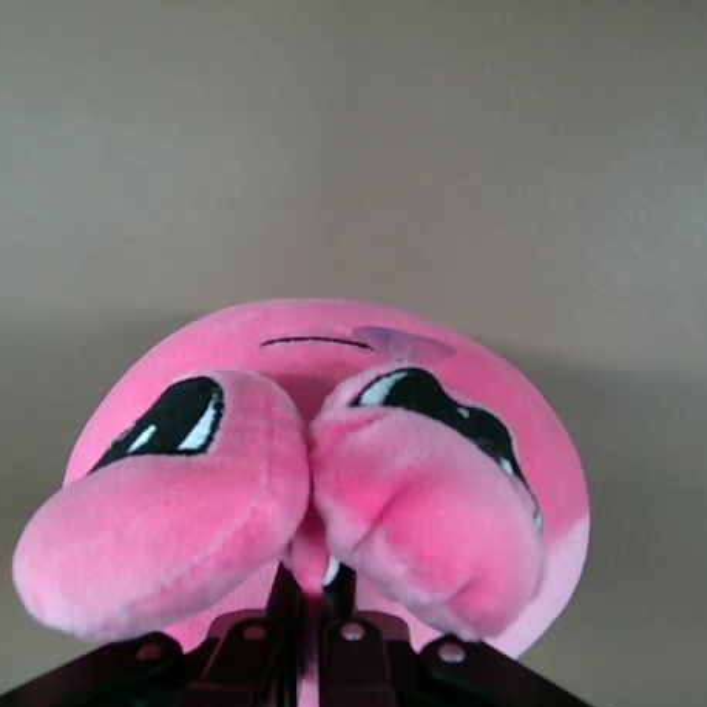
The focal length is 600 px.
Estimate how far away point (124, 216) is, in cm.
30.4
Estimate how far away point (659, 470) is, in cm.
33.1
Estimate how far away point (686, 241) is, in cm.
31.0
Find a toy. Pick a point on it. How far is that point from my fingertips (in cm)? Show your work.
Where the fingertips would meet: at (322, 590), depth ≈ 16.4 cm
Toy: at (315, 436), depth ≈ 12.9 cm
Forward = object depth − fingertip depth = 12.9 − 16.4 = -3.5 cm
Right of the fingertips ≈ 0.1 cm
Down from the fingertips ≈ -4.6 cm
Distance = √(forward² + right² + down²) = √((-3.5)² + 0.1² + (-4.6)²) = 5.8 cm
